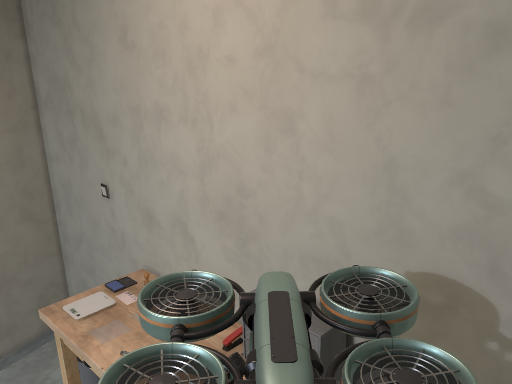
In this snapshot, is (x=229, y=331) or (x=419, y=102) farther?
(x=229, y=331)

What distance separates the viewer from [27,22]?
316.8 cm

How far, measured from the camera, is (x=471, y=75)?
123.3 centimetres

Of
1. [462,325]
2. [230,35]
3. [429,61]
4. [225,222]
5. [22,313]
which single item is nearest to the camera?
[429,61]

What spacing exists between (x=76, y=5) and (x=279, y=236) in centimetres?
181.2

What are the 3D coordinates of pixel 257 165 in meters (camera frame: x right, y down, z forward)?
(0.006, -0.107, 1.894)

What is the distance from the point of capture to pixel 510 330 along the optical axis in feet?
4.326

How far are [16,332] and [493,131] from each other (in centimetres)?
352.1

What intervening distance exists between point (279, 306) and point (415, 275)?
61.2 centimetres

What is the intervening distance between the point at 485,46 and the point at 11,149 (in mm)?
3084

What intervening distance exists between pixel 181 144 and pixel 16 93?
1.701 metres

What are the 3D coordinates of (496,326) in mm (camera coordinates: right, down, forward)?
(691, 386, 1345)

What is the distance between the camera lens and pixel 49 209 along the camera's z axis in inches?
141.13

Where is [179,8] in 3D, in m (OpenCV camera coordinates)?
(-0.328, -0.788, 2.009)

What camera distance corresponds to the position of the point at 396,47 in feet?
4.465

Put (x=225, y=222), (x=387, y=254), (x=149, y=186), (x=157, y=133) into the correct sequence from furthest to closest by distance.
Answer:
(x=149, y=186) > (x=157, y=133) > (x=225, y=222) > (x=387, y=254)

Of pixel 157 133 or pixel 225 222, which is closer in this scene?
pixel 225 222

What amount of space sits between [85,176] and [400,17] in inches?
93.17

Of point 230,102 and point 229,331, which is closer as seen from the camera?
point 230,102

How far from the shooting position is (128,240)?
9.396 feet

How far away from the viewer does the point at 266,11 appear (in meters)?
1.673

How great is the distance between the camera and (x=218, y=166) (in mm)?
2074

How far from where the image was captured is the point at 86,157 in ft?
9.873
